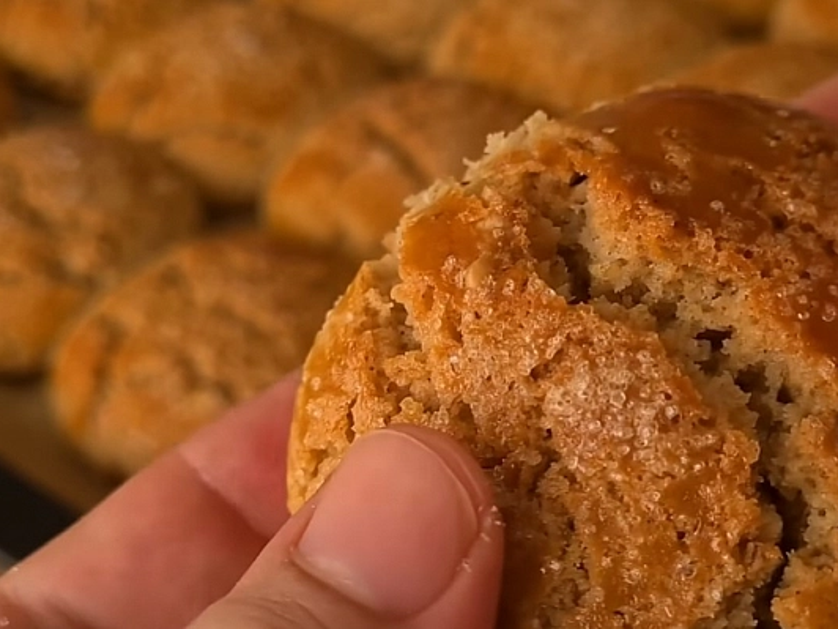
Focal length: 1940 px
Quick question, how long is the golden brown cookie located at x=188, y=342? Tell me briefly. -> It's 2.7 in long.
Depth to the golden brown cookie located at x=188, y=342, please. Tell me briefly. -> Roughly 16.4 in from the viewpoint.
